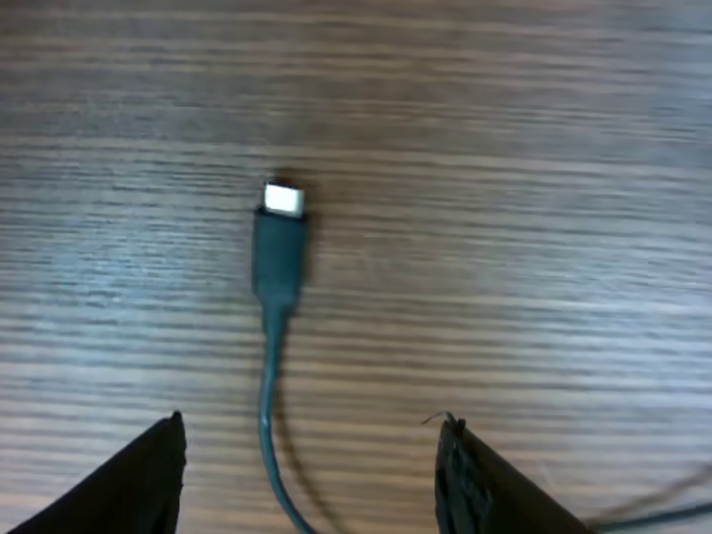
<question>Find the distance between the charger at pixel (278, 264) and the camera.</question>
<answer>around 11.4 cm</answer>
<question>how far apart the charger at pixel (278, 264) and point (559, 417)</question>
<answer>around 9.7 cm</answer>
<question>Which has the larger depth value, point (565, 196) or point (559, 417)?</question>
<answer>point (559, 417)</answer>
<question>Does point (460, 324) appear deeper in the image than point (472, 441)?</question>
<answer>yes</answer>
